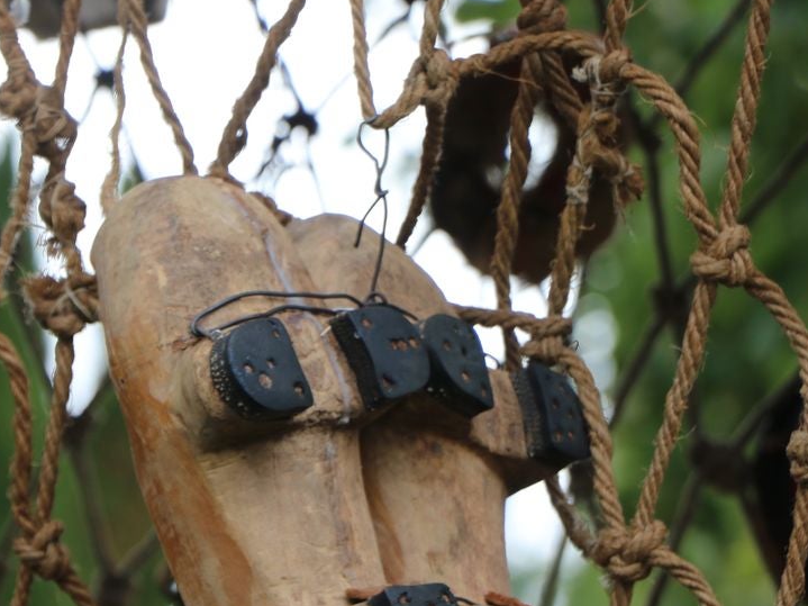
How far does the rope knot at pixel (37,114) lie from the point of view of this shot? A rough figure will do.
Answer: 1142 mm
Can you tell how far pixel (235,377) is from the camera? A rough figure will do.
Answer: 994 mm
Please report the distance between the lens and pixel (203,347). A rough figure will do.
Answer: 1014 mm
